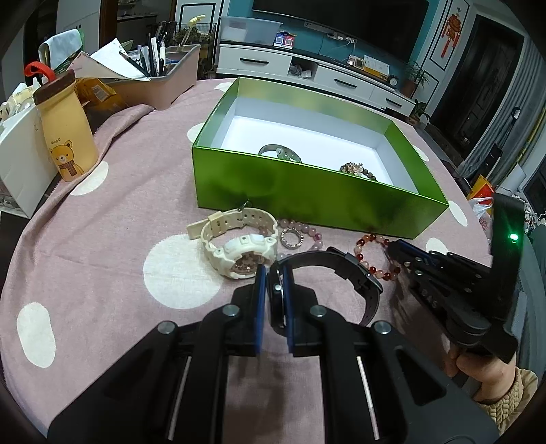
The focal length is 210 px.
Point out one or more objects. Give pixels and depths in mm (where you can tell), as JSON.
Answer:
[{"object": "counter", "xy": [85, 246]}, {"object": "black watch", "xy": [341, 270], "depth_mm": 132}, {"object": "green box", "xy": [307, 195], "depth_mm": 182}]

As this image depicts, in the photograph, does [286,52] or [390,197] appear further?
[286,52]

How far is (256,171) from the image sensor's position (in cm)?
16.3

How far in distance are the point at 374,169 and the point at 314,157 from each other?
0.360ft

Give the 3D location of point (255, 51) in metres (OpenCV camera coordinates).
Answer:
(-0.142, -1.327, 1.303)

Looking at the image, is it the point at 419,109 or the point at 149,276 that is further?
the point at 419,109

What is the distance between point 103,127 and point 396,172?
1.591 feet

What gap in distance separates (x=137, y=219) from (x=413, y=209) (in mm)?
287

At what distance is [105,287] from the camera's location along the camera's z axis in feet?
0.428

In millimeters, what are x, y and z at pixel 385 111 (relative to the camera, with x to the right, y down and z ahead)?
(1238, -1155, 1859)

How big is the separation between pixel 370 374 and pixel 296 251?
0.144 metres

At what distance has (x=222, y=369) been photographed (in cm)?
5.1

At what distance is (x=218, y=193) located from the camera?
0.605 feet

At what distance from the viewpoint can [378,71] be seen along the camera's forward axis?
64.15 inches

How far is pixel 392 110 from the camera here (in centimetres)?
182.2

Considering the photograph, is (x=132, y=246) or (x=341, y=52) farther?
(x=341, y=52)

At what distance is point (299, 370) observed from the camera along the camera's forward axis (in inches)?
5.11

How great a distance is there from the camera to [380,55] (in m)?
1.491
